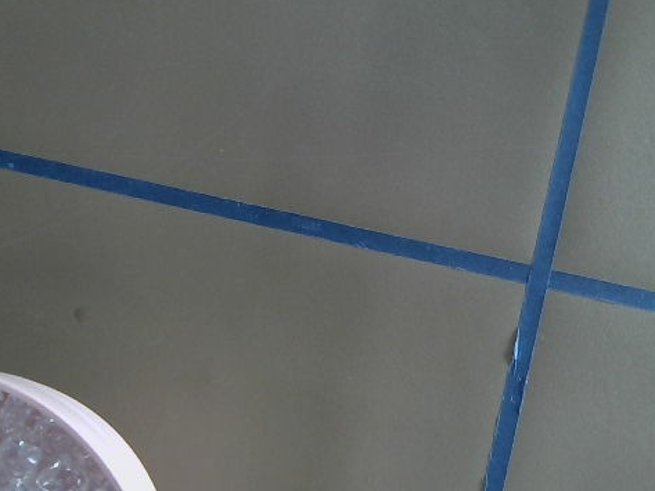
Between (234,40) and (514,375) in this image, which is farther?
(234,40)

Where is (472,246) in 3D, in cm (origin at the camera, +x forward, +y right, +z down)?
(33.5, 7.6, 0.1)

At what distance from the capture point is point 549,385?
0.328 meters

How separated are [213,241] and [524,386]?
18.0 centimetres

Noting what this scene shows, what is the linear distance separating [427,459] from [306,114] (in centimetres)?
19.3

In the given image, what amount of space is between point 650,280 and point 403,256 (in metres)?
0.128

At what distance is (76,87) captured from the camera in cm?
35.5

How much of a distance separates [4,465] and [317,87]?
0.791 feet

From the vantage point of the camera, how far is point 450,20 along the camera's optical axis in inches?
13.54

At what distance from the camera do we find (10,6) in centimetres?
36.0

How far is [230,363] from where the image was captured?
0.339 metres

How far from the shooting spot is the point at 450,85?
0.342 metres

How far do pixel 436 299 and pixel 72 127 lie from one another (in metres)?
0.218

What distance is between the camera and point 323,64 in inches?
13.66

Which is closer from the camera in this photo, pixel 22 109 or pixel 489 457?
pixel 489 457

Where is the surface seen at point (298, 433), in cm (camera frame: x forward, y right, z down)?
(33.5, -1.5, 9.9)

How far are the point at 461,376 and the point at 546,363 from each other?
0.145 ft

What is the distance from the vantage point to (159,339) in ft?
1.124

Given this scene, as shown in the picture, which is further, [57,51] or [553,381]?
[57,51]

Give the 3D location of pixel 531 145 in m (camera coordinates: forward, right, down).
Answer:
(0.337, 0.107, -0.053)

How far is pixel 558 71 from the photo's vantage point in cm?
33.8
